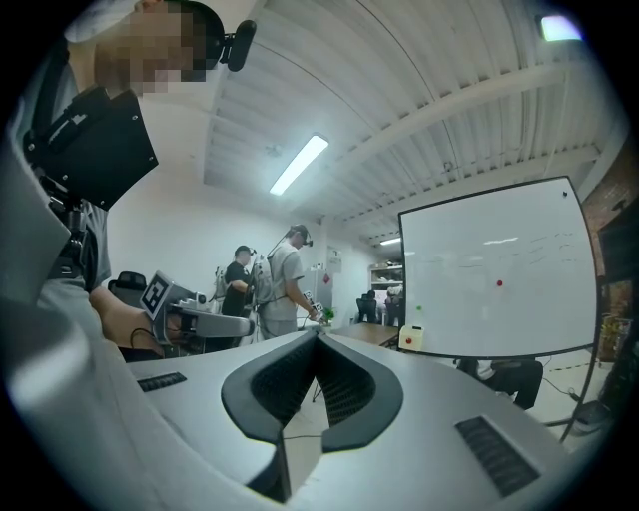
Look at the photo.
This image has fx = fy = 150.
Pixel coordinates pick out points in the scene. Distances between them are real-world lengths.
The spot at (420, 171) and the spot at (353, 275) are 324 centimetres apart.
The depth of the spot at (322, 210) is 389 centimetres.
Measured from the camera, the spot at (437, 323) is 70 centimetres away.
The estimated distance from the spot at (437, 323) to the spot at (195, 266) is 320 centimetres.
The estimated depth of the spot at (420, 171) from the camera is 215 centimetres.
The distance of the spot at (262, 146) from the spot at (322, 210) is about 223 centimetres.
Of the spot at (353, 275) and the spot at (195, 266), the one farther from the camera is the spot at (353, 275).
